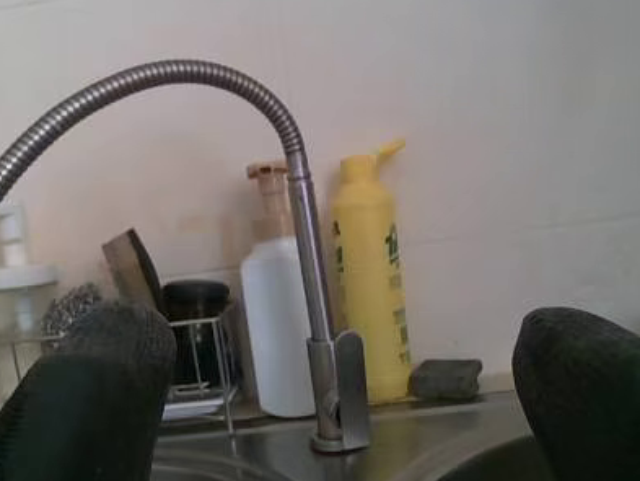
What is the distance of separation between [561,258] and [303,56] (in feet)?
0.88

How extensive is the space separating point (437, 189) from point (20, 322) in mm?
349

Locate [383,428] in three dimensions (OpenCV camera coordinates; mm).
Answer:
(46, 136, 481)

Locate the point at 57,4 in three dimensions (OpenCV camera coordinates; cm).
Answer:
(-22.1, -19.8, 55.8)

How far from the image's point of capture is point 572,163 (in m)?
0.55

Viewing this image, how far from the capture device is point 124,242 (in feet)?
1.64

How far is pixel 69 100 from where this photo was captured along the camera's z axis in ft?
1.19

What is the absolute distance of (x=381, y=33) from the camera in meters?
0.55

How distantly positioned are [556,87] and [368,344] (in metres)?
0.26

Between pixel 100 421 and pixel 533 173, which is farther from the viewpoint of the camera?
pixel 533 173

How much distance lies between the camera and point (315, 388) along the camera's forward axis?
1.476 ft

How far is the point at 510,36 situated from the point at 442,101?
2.95 inches

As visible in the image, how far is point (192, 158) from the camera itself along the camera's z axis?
1.826ft

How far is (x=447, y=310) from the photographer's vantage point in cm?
55.8

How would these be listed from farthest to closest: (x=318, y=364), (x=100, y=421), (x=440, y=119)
(x=440, y=119) → (x=318, y=364) → (x=100, y=421)

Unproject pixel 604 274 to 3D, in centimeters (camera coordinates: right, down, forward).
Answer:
(23.4, 2.8, 55.0)

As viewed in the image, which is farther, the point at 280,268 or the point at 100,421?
the point at 280,268

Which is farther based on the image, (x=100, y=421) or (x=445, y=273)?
(x=445, y=273)

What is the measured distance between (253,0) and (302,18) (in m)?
0.04

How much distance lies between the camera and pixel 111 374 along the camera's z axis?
0.248 ft

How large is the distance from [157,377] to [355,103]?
1.577 ft

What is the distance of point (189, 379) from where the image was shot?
1.669 feet

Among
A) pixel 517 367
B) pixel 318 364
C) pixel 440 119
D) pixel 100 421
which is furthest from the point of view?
pixel 440 119
